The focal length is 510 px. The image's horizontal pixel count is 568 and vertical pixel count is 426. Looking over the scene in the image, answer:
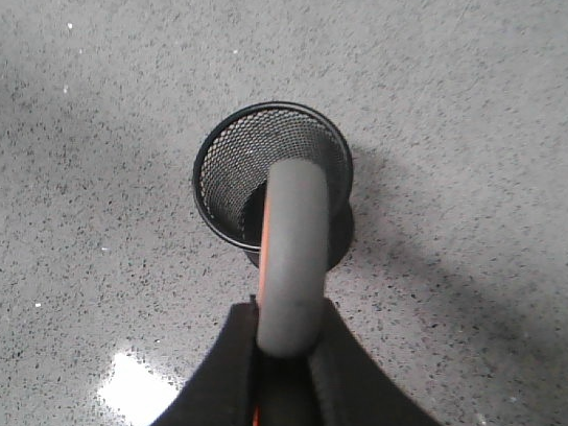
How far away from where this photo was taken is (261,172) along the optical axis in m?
0.36

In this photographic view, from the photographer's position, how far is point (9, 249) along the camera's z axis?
394 millimetres

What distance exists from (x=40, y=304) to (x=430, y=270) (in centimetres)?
27.8

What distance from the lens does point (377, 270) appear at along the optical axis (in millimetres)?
346

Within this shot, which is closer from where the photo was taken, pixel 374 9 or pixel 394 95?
pixel 394 95

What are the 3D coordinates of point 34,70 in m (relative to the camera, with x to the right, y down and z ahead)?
(-0.219, -0.126, 0.451)

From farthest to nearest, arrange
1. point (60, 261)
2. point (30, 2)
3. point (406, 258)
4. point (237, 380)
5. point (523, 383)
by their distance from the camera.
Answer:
1. point (30, 2)
2. point (60, 261)
3. point (406, 258)
4. point (523, 383)
5. point (237, 380)

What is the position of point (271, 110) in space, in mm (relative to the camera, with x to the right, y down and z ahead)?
(-7, -59, 293)

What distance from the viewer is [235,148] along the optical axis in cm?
31.4

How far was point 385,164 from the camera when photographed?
37.1cm

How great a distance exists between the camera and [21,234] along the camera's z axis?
15.63 inches

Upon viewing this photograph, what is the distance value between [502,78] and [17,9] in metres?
0.43

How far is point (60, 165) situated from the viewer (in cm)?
41.3

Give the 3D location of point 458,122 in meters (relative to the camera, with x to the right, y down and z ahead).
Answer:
(0.128, -0.066, 0.374)

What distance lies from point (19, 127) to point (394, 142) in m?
0.31

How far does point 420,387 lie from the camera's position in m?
0.32

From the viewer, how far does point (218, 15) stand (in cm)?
44.1

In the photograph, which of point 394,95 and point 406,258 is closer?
point 406,258

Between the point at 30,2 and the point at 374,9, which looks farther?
the point at 30,2

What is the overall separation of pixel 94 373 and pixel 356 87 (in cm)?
28.1

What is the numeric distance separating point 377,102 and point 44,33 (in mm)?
308

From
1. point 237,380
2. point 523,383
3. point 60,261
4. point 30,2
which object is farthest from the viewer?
point 30,2

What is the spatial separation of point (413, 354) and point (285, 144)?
0.16 meters
